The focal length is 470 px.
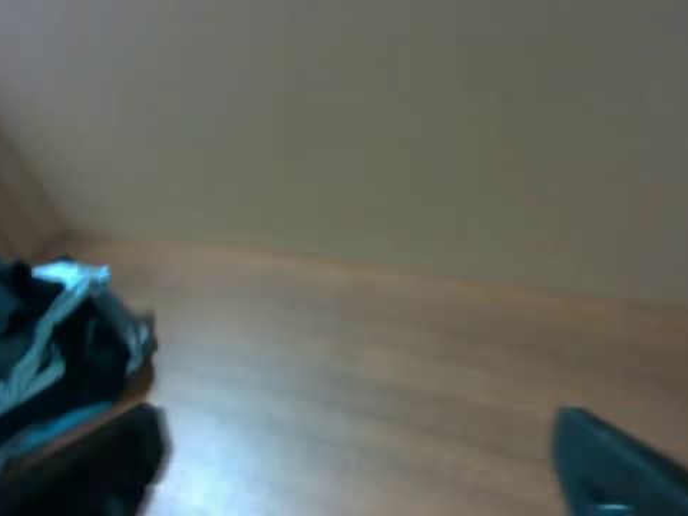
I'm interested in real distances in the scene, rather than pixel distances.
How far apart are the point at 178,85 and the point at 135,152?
18.5 centimetres

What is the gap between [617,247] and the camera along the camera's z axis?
1.614ft

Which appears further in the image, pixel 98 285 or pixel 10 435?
pixel 98 285

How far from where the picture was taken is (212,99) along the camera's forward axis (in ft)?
1.929

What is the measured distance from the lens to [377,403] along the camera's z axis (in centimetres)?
51.7

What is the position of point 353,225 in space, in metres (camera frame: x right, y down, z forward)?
(0.013, -0.044, 0.640)

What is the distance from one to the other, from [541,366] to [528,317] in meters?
0.071

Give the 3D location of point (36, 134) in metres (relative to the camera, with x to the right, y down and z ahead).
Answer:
(-0.528, -0.213, 0.809)

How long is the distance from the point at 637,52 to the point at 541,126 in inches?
3.80

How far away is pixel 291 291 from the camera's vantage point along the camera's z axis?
0.686 m

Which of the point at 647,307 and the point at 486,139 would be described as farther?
the point at 647,307

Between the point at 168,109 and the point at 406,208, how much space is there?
34.9 cm

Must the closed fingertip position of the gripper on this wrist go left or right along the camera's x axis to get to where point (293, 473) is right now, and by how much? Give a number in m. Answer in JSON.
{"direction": "left", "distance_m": 0.055}

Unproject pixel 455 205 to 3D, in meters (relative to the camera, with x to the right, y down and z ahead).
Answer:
(0.131, -0.062, 0.544)

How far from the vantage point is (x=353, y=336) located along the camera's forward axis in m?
0.598

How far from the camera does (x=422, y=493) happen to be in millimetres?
434

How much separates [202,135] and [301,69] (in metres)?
0.205

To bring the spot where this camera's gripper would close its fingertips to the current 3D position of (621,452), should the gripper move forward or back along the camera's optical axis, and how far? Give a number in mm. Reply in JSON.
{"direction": "back", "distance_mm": 24}

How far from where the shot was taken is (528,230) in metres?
0.525

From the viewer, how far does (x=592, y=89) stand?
0.392 m

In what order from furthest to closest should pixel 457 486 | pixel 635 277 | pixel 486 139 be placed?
pixel 635 277 > pixel 486 139 > pixel 457 486

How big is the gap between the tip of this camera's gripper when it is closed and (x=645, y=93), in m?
0.415

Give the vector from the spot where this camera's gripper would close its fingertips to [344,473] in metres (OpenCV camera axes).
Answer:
(-0.002, 0.181, 0.370)

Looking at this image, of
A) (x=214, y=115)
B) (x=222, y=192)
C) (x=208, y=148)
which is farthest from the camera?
(x=222, y=192)

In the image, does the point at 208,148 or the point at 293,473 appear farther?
the point at 208,148

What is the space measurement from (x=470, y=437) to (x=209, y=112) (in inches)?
19.59

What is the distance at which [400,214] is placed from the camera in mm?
590
